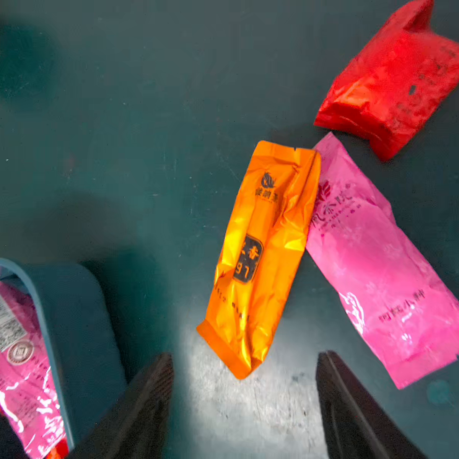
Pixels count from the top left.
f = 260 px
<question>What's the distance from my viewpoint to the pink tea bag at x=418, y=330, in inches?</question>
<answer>6 inches</answer>
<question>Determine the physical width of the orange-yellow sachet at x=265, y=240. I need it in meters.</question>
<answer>0.05 meters</answer>
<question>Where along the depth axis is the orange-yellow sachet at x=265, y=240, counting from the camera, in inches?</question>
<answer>6 inches</answer>
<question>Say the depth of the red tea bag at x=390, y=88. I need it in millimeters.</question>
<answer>144 millimeters</answer>
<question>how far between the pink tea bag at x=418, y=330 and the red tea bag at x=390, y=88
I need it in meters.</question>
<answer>0.13 meters</answer>
